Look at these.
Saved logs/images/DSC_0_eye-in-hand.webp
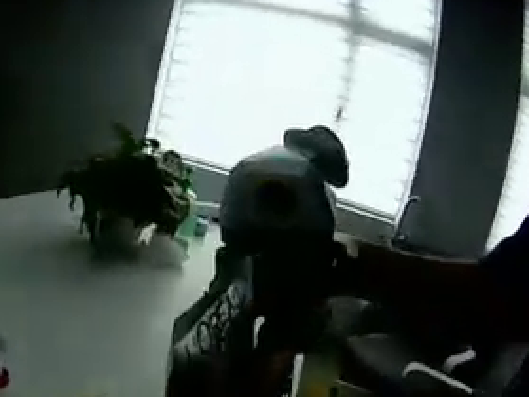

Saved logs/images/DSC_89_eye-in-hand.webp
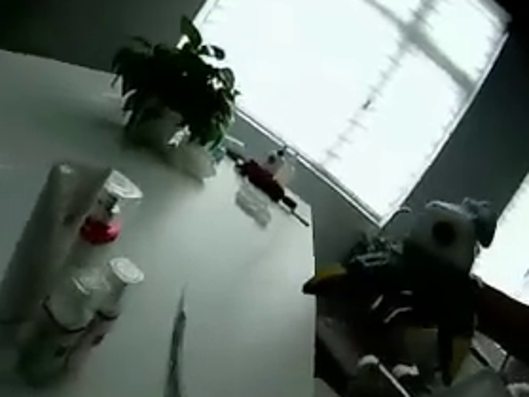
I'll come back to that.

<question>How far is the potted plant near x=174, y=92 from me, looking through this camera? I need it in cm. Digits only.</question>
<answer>101.6</answer>
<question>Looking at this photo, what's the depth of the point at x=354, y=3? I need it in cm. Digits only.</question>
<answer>238.7</answer>
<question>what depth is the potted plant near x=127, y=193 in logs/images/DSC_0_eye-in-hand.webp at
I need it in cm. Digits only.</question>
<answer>107.2</answer>
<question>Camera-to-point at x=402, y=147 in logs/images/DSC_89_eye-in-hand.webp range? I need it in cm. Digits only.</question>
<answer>251.0</answer>
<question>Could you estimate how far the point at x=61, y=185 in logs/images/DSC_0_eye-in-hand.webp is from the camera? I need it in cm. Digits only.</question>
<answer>103.6</answer>
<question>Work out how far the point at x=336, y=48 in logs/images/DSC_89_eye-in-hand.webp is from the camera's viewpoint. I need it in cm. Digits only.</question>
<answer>245.4</answer>
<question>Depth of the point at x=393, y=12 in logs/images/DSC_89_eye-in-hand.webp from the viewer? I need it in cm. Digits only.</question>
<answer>236.8</answer>
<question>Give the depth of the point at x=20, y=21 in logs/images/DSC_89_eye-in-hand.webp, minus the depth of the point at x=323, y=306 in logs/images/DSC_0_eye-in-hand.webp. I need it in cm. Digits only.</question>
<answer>217.3</answer>
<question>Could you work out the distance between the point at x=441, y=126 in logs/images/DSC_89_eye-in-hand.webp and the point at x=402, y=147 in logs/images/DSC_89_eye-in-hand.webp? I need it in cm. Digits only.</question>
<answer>31.3</answer>
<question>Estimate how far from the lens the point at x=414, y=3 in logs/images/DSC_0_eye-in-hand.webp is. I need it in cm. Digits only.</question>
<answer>232.3</answer>
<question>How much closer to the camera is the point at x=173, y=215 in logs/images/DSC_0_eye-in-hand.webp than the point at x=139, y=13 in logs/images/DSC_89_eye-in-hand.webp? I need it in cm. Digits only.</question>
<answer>128.1</answer>
